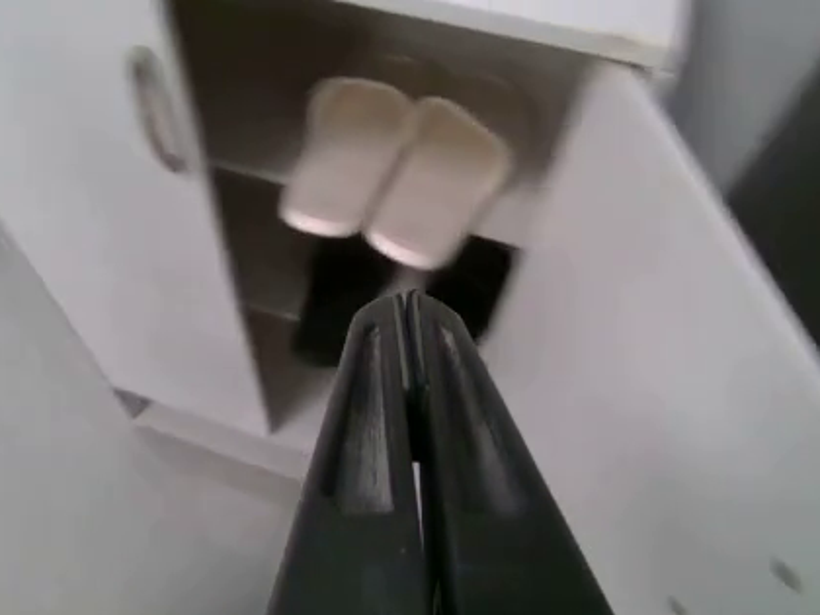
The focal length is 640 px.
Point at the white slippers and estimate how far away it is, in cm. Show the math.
Pixel: (393, 166)
Edges: (308, 129), (500, 189)
Apparent size = √((500 − 308)² + (189 − 129)²) = 201 px
Physical size ≈ 17.7 cm
Distance from the camera = focal length × physical size ÷ apparent size = 640 × 17.7 ÷ 201 = 56.4 cm
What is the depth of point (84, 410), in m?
1.13
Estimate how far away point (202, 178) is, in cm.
50.8
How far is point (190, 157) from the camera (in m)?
0.49
